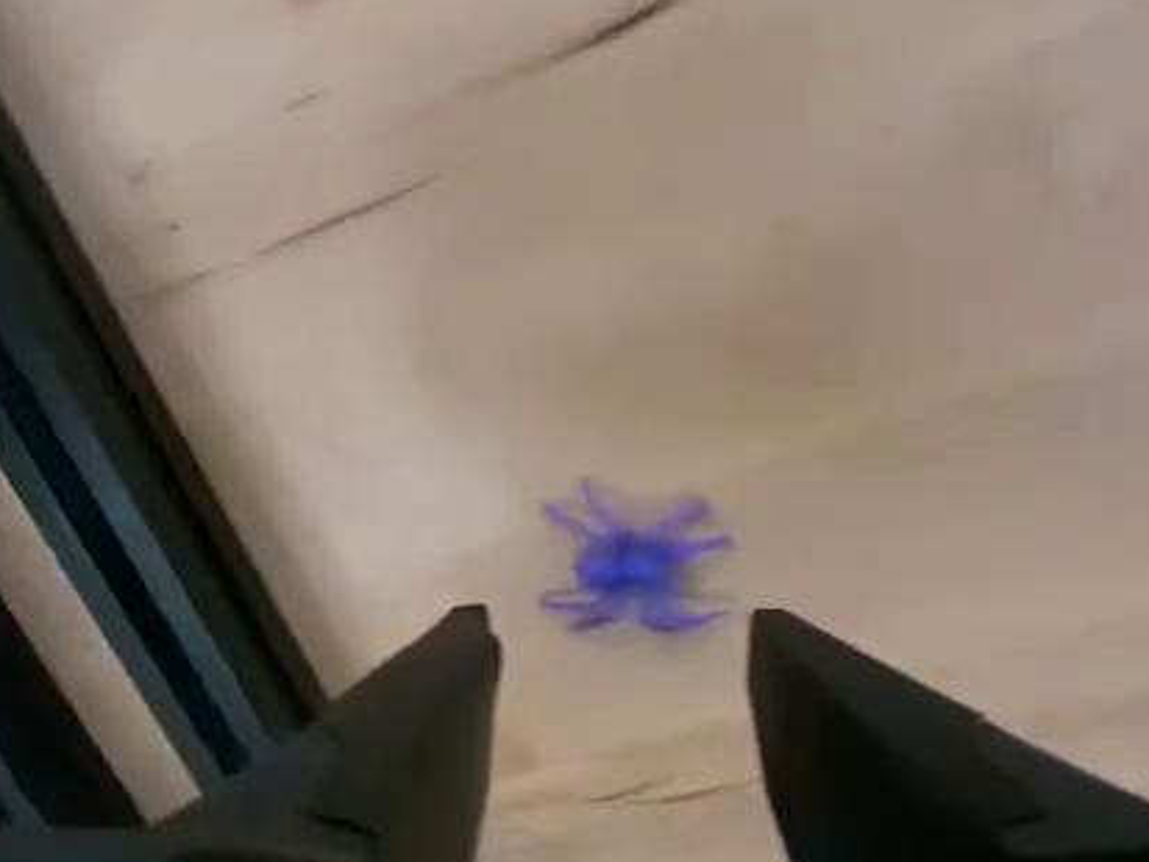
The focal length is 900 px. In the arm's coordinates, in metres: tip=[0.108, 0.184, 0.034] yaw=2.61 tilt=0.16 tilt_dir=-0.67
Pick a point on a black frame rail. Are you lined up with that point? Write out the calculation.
Black frame rail: at (34, 407)
Where the gripper would land: (654, 531)
Error right in the image ~ -0.097 m
Error up in the image ~ 0.022 m
Image right, in the arm's axes = (cos(yaw), sin(yaw)) = (cos(2.61), sin(2.61)) = (-0.862, 0.507)
Image up, in the arm's axes = (-sin(yaw), cos(yaw)) = (-0.507, -0.862)
Move = error right * image right + error up * image up = -0.097 * (-0.862, 0.507) + 0.022 * (-0.507, -0.862) = (0.072, -0.068) m
Target = tip + move = (0.108, 0.184) + (0.072, -0.068) = (0.180, 0.116) m
Distance to move = sqrt(0.072**2 + (-0.068)**2) = 0.099 m
Lined up (within 0.02 m)? 0.099 >= 0.02, so no
